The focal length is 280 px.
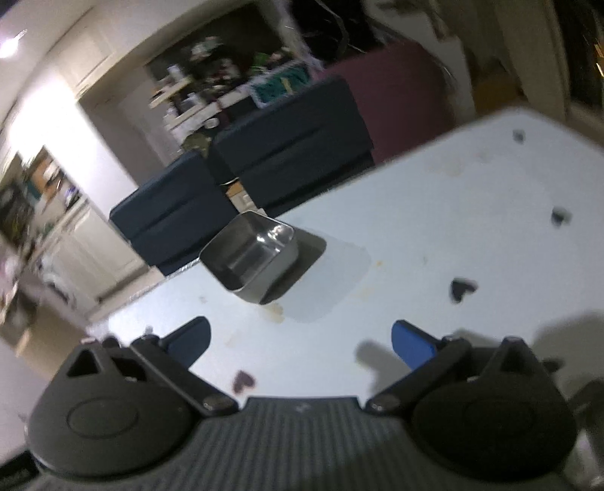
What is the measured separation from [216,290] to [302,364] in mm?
174

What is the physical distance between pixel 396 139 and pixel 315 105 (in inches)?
41.70

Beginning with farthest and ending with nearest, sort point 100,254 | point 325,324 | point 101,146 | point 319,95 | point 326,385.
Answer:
1. point 100,254
2. point 101,146
3. point 319,95
4. point 325,324
5. point 326,385

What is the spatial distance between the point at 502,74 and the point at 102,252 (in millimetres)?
3654

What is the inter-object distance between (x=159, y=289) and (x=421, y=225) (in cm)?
40.8

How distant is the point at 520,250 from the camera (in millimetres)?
209

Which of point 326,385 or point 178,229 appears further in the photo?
point 178,229

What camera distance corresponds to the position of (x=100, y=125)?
1.30 meters

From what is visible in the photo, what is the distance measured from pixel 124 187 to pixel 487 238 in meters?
2.03

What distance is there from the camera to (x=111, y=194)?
5.172 ft

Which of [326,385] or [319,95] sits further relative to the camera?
[319,95]

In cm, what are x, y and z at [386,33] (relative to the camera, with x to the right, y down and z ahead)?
(45.8, -133.8, 118.5)

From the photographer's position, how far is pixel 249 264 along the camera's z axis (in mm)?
364

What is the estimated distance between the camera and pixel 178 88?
135.2 centimetres

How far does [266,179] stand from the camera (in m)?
0.72

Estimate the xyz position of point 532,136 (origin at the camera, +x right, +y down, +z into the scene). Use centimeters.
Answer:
(34.7, -19.3, 29.6)

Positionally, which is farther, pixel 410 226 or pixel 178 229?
pixel 178 229

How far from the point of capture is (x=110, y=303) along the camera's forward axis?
2027mm

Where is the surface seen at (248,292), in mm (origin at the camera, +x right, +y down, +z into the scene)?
(-63, 33, 288)

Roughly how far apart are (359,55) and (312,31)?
0.985 feet

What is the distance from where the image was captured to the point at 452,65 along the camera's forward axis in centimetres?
134.6

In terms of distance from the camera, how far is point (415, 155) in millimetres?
377

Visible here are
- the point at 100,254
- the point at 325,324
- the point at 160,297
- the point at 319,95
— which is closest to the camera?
the point at 325,324
